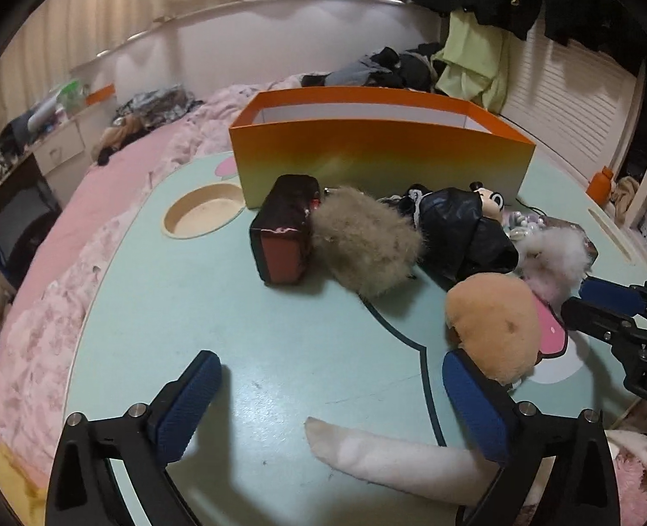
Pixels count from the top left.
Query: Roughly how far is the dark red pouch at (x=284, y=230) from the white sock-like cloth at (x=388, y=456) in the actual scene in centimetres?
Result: 10.3 cm
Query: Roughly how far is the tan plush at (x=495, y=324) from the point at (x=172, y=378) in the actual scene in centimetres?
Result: 14.9 cm
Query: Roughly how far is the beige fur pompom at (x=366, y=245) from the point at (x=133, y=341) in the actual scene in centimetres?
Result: 13.9 cm
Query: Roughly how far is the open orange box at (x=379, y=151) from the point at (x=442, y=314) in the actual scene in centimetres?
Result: 11.1 cm
